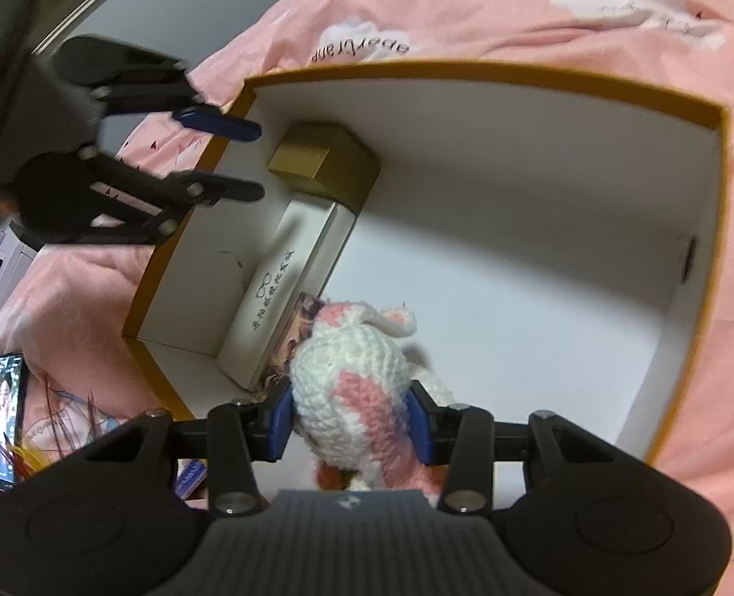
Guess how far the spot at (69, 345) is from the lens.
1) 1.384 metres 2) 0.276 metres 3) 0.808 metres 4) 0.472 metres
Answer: 2)
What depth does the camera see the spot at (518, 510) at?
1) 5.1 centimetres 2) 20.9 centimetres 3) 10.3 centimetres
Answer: 1)
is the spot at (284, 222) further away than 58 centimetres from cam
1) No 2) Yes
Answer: 1)
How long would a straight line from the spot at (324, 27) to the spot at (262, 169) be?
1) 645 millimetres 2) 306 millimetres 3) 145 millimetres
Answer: 2)
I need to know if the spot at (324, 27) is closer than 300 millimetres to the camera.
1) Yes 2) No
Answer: 2)
